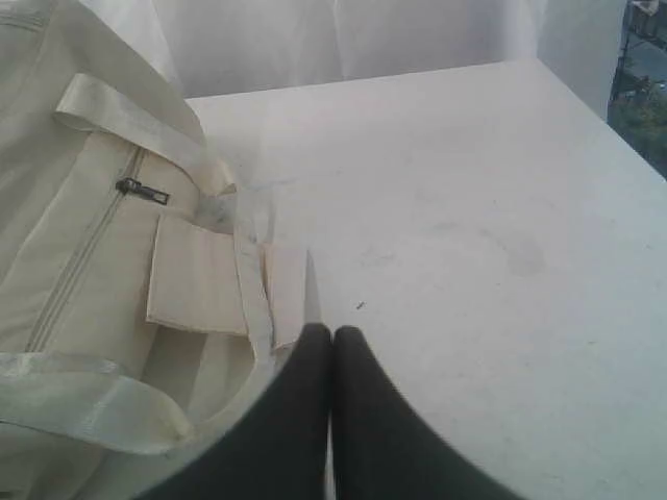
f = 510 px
1. how far is the handle wrap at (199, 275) off the gripper centerline, left or right (mm)? Format: JSON Positive means right.
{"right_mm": -86}
2. What's the forward offset of the handle wrap from the fingertips along the tool axis (mm)? Format: JSON
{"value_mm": 212}
